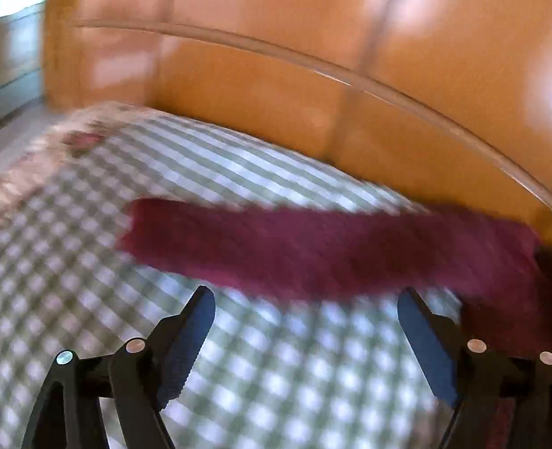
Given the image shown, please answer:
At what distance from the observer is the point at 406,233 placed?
0.948 ft

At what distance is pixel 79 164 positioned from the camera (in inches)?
10.67

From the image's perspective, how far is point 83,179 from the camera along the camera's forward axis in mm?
265

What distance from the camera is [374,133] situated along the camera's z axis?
38.8cm

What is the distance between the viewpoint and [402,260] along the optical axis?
26.4cm

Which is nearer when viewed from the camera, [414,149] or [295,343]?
[295,343]

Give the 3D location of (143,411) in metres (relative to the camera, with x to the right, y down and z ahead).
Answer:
(-0.033, 0.044, 0.049)

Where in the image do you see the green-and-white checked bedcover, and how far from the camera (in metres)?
(262, 389), 0.183 metres

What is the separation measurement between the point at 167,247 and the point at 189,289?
0.138 feet

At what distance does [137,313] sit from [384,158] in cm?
39.7

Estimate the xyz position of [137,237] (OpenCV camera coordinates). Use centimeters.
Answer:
(-13.1, 1.2, 23.5)

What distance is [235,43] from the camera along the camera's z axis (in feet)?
1.215

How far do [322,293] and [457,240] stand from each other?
0.190 meters

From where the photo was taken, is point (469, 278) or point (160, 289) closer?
point (160, 289)

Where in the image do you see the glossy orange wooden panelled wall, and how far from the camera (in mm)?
(352, 11), 278 mm

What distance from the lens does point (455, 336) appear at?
7.1 cm

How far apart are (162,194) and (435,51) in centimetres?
38.7

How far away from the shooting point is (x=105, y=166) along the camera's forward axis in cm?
28.2
